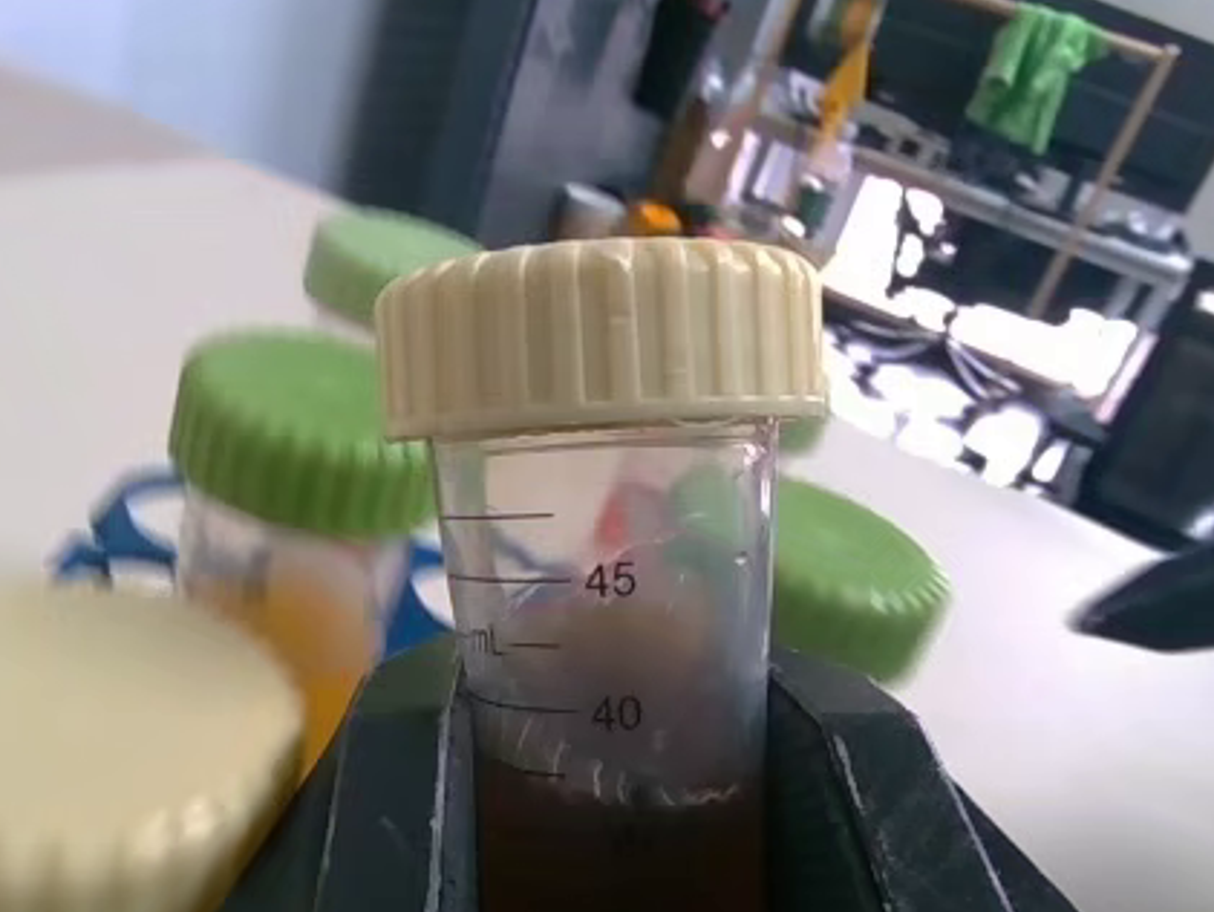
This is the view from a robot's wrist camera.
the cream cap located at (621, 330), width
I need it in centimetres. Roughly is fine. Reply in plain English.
The width of the cream cap located at (621, 330) is 1 centimetre.

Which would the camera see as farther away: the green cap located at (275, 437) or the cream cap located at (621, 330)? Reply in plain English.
Given the green cap located at (275, 437) and the cream cap located at (621, 330), the farther one from the lens is the green cap.

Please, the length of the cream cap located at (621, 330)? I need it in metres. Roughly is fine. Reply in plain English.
At full length, the cream cap located at (621, 330) measures close to 0.03 metres.

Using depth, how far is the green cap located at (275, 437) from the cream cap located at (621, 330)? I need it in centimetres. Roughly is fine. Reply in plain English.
The distance from the green cap located at (275, 437) to the cream cap located at (621, 330) is 6 centimetres.

